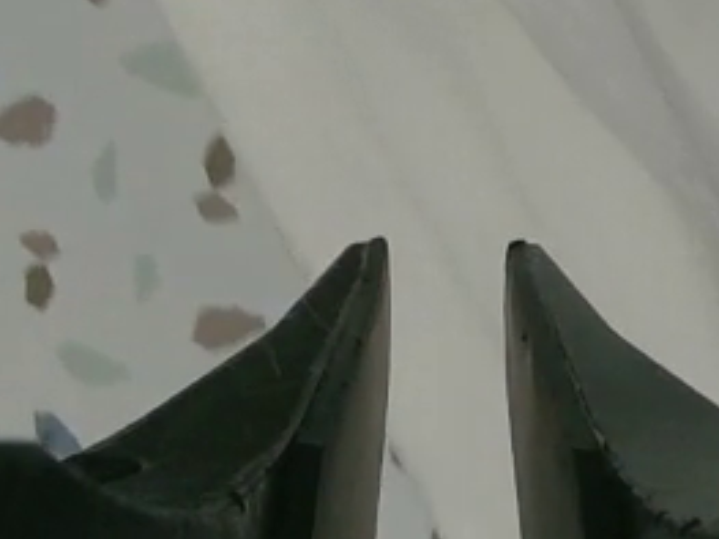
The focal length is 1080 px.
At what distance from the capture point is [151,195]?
27.3 cm

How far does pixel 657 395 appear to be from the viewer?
3.70 inches

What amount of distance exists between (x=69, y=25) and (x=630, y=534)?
0.736 ft

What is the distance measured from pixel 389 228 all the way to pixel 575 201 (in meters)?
0.045

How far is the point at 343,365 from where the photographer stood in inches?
4.07

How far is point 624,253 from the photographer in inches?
9.68

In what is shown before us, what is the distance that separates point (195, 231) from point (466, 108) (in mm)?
77

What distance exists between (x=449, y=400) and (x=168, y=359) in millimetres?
76

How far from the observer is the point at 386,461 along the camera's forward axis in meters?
0.290

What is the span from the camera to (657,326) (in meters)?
0.252

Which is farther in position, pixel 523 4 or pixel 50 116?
pixel 50 116

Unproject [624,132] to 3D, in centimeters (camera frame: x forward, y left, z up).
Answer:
(23.3, -5.9, 3.0)

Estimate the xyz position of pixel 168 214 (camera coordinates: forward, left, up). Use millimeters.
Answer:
(274, 47, 14)

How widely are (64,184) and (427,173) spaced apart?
0.094 m

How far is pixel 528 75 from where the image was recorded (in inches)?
9.16

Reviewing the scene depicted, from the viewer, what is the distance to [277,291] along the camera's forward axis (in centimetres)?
27.6

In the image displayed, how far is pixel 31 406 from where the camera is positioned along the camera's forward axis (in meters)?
0.313

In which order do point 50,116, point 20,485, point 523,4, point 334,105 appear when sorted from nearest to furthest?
point 20,485 < point 523,4 < point 334,105 < point 50,116

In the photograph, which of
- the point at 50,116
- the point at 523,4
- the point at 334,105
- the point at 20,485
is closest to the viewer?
the point at 20,485

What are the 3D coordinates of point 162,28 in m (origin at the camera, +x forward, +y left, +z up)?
(0.251, 0.046, 0.056)

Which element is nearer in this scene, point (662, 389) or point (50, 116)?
point (662, 389)

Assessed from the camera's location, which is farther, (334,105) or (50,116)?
(50,116)

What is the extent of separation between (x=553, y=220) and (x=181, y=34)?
9.7cm
